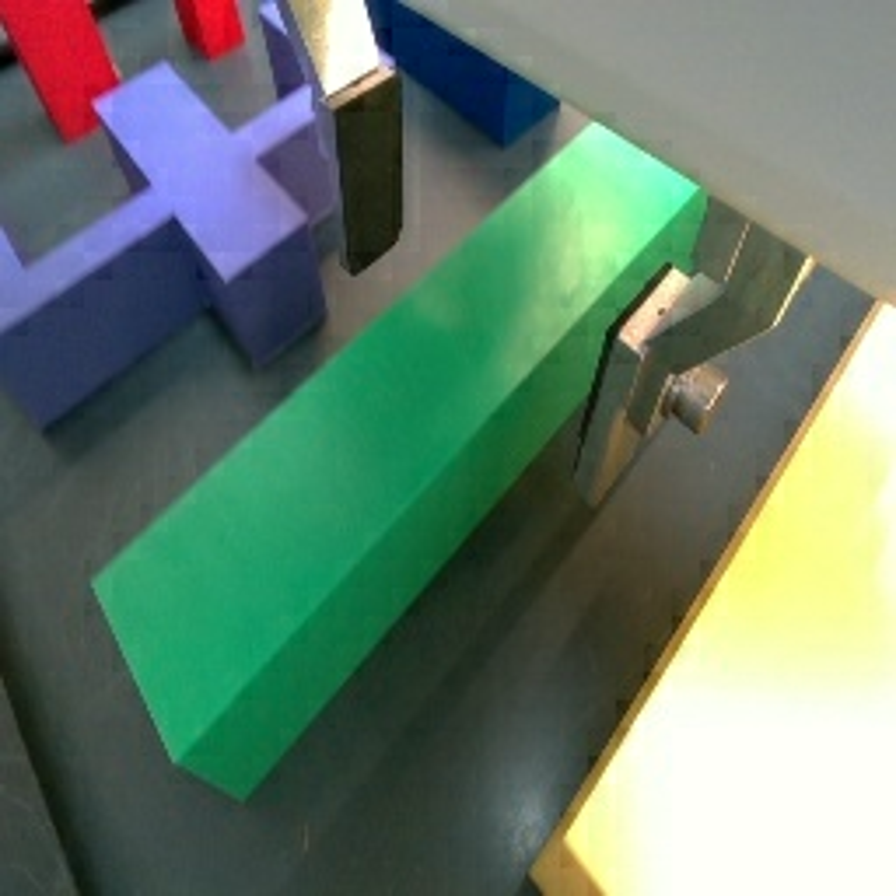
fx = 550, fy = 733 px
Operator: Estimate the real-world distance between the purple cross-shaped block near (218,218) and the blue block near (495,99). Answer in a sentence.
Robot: The blue block near (495,99) lies at a distance from the purple cross-shaped block near (218,218) of about 11.6 cm.
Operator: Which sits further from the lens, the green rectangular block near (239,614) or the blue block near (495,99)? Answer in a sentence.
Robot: Of the pair the blue block near (495,99) and the green rectangular block near (239,614), the one farther out is the blue block.
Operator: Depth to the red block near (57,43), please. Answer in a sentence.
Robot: The camera is separated from the red block near (57,43) by 22.6 cm.
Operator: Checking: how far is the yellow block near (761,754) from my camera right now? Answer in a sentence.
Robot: The scene depth at the yellow block near (761,754) is 7.8 cm.
